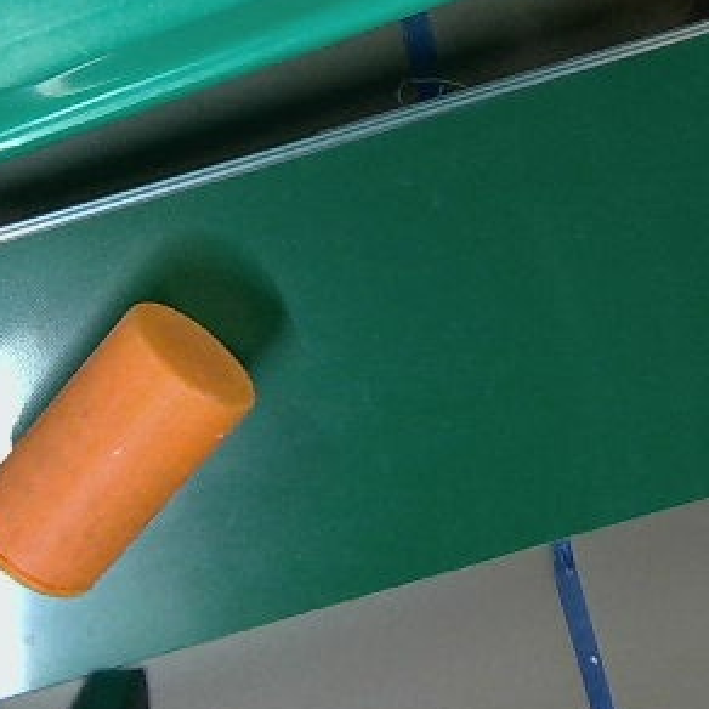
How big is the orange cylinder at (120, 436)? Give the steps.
True size ≈ 8.9 cm
Opposite edges: (3, 569), (211, 335)
Apparent size = √((211 − 3)² + (569 − 335)²) = 313 px
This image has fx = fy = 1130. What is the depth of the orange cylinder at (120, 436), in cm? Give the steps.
Depth = focal length × true size / apparent size = 1130 × 8.9 / 313 = 32.1 cm
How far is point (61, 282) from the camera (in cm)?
34.0
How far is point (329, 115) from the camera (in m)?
0.399
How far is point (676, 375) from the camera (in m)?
0.359
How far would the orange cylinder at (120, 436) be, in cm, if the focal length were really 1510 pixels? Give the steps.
Depth = focal length × true size / apparent size = 1510 × 8.9 / 313 = 42.9 cm
